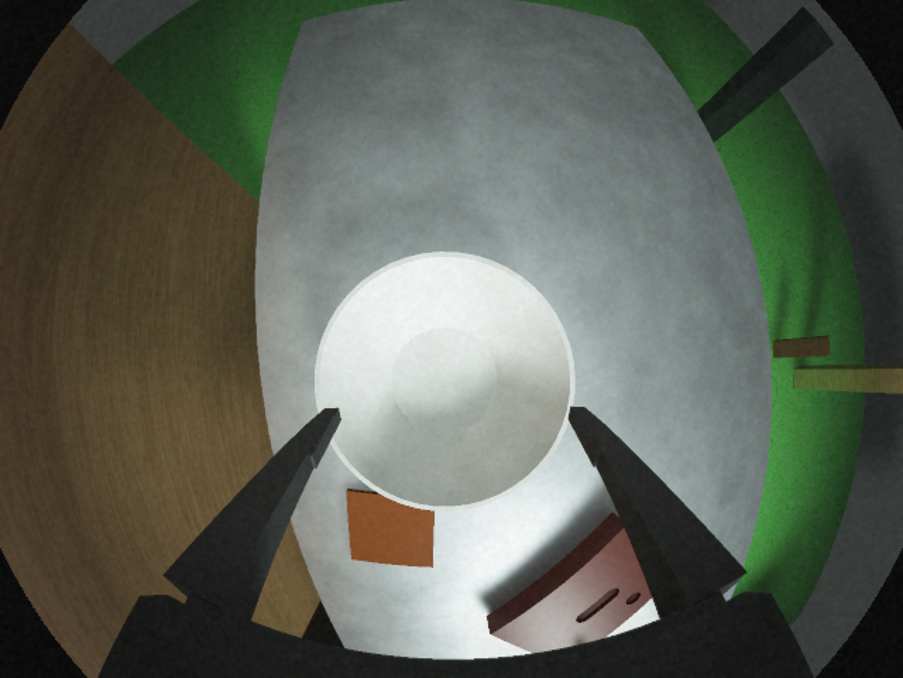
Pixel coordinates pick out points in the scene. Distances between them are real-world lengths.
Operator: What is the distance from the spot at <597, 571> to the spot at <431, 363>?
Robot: 239 millimetres
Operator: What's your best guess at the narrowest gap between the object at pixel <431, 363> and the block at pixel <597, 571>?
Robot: 117 millimetres
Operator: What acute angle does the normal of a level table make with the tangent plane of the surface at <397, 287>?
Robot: 43 deg
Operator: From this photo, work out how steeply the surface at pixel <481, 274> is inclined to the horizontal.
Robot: 48 deg
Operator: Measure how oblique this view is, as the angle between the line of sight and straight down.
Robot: 4 deg
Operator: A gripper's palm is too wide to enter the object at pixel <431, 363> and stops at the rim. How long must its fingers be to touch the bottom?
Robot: 42 millimetres
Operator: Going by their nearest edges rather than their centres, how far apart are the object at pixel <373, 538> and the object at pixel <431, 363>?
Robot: 35 millimetres
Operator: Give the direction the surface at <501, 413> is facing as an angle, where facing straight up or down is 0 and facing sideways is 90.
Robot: 45 deg
